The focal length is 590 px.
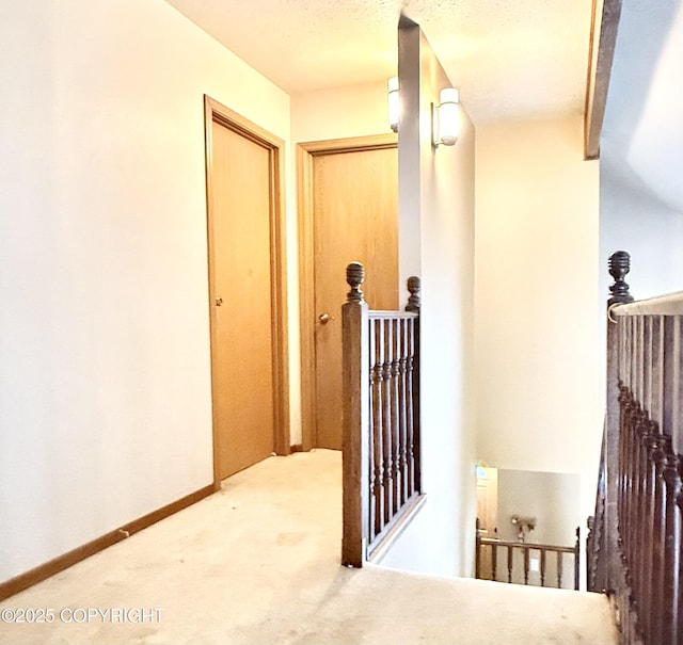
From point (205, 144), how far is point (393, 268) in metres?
1.40

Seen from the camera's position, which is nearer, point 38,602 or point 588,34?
point 38,602

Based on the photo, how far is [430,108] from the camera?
10.1 ft

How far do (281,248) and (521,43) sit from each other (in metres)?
1.76

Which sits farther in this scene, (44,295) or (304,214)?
(304,214)

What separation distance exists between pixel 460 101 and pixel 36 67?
2.71 m

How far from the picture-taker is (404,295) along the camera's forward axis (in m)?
2.94

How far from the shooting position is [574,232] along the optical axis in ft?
14.4

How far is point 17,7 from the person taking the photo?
195 centimetres

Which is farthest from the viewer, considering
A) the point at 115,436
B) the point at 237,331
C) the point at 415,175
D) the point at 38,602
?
the point at 237,331

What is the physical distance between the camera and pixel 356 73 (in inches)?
137

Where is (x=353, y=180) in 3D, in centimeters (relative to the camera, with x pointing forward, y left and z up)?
(381, -8, 91)

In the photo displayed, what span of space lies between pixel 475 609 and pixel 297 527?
0.91 m

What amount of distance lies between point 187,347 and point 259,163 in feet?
4.54

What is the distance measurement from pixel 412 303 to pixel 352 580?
135cm

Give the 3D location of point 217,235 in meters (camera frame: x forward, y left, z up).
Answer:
(3.19, 0.67, 0.47)

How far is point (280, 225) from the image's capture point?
3.73 m

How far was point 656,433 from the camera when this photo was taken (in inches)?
43.9

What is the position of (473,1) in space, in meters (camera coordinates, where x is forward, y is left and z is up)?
(2.60, -0.58, 1.41)

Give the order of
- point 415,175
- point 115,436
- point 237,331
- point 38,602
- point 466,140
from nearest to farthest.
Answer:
point 38,602 → point 115,436 → point 415,175 → point 237,331 → point 466,140

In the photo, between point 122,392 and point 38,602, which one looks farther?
point 122,392

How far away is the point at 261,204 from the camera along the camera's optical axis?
12.0 feet

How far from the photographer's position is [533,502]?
17.1 feet
